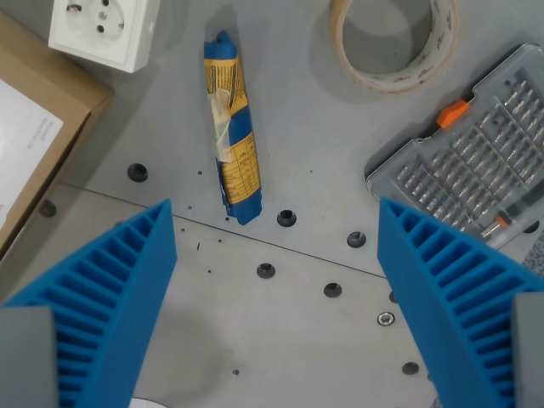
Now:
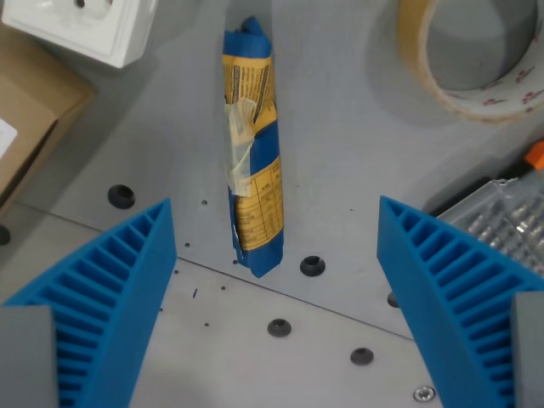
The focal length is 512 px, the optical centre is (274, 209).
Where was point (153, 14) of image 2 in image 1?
[152, 34]
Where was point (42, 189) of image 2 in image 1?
[78, 170]
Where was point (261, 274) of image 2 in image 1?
[245, 222]
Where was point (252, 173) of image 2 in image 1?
[231, 144]
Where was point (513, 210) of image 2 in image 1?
[430, 161]
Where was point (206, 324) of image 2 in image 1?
[209, 271]
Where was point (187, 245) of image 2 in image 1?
[189, 207]
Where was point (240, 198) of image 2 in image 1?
[223, 163]
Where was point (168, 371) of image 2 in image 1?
[182, 313]
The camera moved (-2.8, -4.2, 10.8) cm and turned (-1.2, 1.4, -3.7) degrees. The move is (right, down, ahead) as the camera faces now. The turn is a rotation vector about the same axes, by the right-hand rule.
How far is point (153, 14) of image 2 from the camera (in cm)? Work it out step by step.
In image 1: (152, 34)
Lens distortion: small
Corrected for the turn = (152, 34) rotated by (1.2, -1.4, 3.7) degrees = (150, 13)
Shift in x = 150 − 153 = -3 px, too small to triangulate
Depth ≈ 29.1 cm
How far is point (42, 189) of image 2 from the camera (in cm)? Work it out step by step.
In image 1: (78, 170)
Lens distortion: small
Corrected for the turn = (78, 170) rotated by (1.2, -1.4, 3.7) degrees = (66, 146)
Shift in y = 146 − 189 = -43 px
Pixels from centre = 146 − 209 = -63 px
Depth = (focal length × move down − pixels from centre × move ahead) ÷ shift = (512 × (-4.2) − (-63) × 10.8) ÷ (-43) = (-2150.4 − (-680.4)) ÷ (-43) = -1470 ÷ (-43) = 34.2 cm
